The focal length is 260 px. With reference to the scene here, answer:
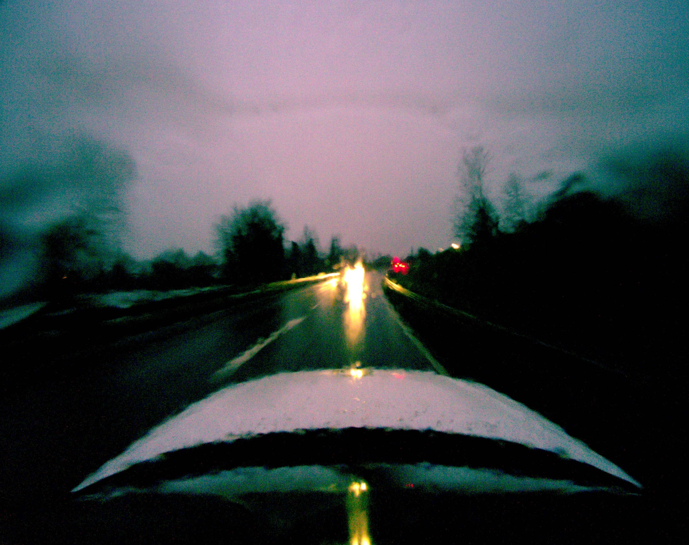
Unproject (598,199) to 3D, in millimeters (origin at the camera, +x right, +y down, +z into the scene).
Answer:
(11781, -3318, 12189)

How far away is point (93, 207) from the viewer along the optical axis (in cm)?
964

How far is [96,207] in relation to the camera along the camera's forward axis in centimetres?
962

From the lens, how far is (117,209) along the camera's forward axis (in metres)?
9.57

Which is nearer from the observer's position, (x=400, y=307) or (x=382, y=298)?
(x=400, y=307)

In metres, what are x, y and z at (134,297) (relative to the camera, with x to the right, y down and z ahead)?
(-17.61, 2.13, 21.08)

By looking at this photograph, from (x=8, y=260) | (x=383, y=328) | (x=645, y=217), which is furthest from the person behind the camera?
(x=8, y=260)

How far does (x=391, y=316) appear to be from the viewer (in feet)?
28.7

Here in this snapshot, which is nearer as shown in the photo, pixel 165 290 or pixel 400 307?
pixel 400 307

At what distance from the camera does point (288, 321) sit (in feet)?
25.2

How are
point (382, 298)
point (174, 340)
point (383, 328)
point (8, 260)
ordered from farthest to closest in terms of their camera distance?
point (8, 260) → point (382, 298) → point (383, 328) → point (174, 340)

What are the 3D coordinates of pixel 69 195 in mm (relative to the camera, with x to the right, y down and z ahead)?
(-8868, -2373, 8175)

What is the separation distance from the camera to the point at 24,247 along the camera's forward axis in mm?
16261

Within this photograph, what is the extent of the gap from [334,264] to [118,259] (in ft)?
145

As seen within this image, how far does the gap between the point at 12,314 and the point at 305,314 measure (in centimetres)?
2147

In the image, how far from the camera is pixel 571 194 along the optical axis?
13659mm

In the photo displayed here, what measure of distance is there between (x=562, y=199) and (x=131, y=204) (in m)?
20.1

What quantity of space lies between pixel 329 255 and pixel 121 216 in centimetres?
4458

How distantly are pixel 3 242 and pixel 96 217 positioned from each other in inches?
440

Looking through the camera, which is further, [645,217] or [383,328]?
[645,217]

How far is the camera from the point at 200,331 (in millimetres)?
6584

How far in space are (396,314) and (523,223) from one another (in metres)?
15.8

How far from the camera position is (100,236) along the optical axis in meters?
9.84
